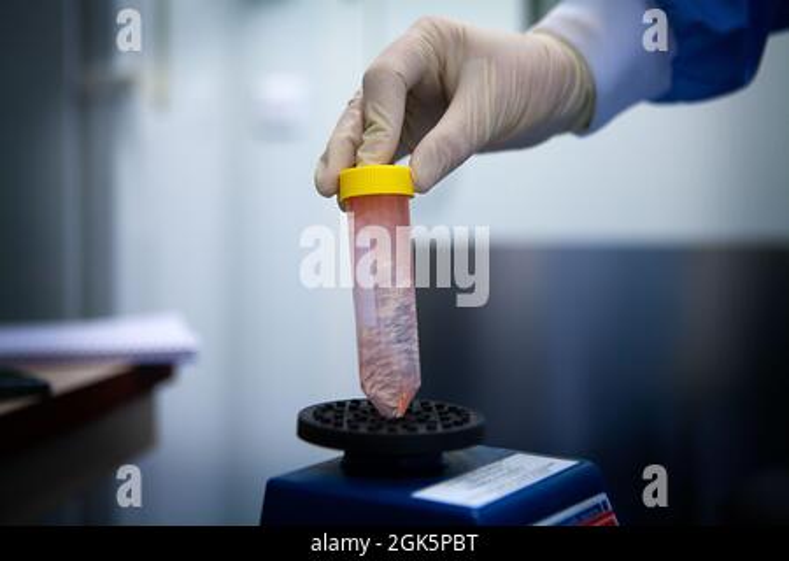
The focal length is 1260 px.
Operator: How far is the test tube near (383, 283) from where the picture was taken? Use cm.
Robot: 57.2 cm
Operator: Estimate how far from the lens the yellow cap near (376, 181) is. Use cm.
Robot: 56.6 cm
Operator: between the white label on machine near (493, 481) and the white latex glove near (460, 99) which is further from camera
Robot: the white latex glove
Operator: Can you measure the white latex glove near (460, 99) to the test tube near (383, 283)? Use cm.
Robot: 14.8 cm
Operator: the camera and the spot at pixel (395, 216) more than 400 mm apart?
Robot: yes
